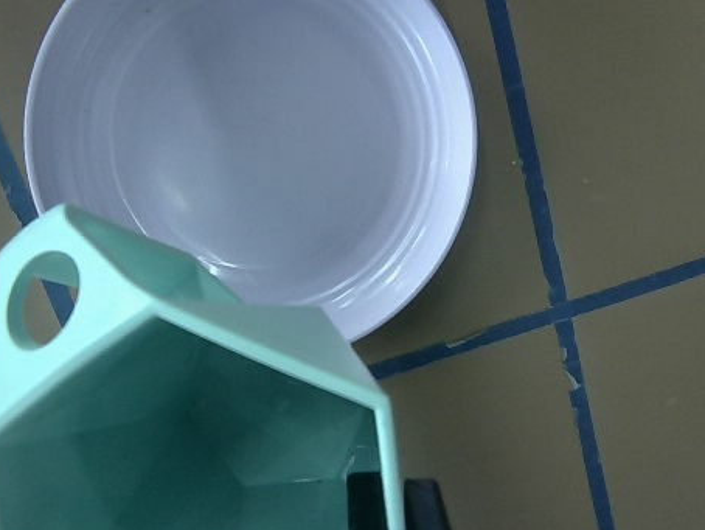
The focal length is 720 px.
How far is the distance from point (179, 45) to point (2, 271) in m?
0.19

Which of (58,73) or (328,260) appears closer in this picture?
(58,73)

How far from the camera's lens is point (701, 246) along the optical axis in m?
0.39

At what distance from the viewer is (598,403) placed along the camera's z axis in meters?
0.41

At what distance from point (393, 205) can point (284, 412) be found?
0.545 ft

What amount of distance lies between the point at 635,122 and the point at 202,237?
225 millimetres

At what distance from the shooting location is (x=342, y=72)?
339 millimetres

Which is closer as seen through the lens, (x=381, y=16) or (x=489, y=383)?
(x=381, y=16)

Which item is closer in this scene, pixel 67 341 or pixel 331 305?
pixel 67 341

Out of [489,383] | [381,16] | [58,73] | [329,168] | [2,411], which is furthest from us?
[489,383]

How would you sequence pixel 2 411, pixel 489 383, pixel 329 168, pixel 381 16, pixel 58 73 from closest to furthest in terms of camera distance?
1. pixel 2 411
2. pixel 58 73
3. pixel 381 16
4. pixel 329 168
5. pixel 489 383

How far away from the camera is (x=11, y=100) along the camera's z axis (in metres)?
0.32

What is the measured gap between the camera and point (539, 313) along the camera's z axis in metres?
0.39

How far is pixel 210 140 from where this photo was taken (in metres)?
0.34

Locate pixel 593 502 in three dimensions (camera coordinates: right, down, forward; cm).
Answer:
(14.1, 13.9, 42.6)

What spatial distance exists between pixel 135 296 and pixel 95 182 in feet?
0.71

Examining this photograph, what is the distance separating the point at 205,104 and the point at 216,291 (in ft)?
0.57

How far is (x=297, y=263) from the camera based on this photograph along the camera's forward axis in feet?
1.17

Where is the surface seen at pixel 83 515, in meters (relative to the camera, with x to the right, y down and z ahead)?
(-0.057, 0.053, 0.151)

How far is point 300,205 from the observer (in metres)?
0.35

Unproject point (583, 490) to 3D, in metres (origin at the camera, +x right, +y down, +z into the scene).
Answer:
(0.134, 0.131, 0.422)

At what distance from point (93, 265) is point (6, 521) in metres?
0.05

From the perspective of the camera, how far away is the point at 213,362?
0.21 meters
